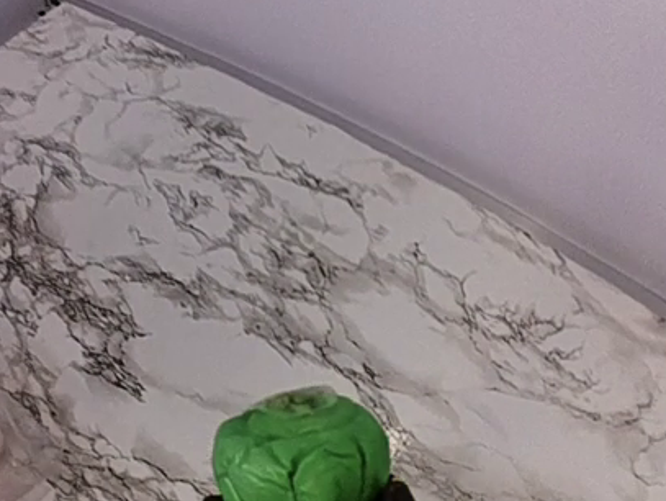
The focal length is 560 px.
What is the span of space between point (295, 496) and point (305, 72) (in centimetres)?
54.5

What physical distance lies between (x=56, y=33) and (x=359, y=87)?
455 mm

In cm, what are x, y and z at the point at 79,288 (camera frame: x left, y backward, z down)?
(22.5, -46.7, 3.6)

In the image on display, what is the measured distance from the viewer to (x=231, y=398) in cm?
41.8

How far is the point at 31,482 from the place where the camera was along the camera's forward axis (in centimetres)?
37.3

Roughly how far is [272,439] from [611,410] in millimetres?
411

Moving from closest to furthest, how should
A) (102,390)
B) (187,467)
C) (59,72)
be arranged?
(187,467)
(102,390)
(59,72)

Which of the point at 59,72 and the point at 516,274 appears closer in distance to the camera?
the point at 516,274

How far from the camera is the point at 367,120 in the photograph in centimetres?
56.8

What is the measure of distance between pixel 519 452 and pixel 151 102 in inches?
20.00

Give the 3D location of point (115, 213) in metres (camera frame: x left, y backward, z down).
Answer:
(0.207, -0.510, -0.035)

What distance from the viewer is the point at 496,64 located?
42.3 cm

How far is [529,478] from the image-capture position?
1.257 ft

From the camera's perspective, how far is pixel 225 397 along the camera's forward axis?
1.373 ft

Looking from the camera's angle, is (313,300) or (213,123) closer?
(313,300)

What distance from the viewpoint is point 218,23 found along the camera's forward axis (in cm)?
60.3

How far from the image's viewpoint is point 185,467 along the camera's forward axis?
388mm

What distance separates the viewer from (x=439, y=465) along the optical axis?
0.391 meters

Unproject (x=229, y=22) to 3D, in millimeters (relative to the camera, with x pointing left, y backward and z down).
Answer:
(112, -588, -255)

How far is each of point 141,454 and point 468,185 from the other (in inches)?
14.69

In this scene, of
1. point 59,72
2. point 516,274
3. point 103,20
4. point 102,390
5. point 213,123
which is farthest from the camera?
point 103,20

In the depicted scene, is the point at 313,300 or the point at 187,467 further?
the point at 313,300

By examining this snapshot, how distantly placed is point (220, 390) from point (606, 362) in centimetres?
31.6
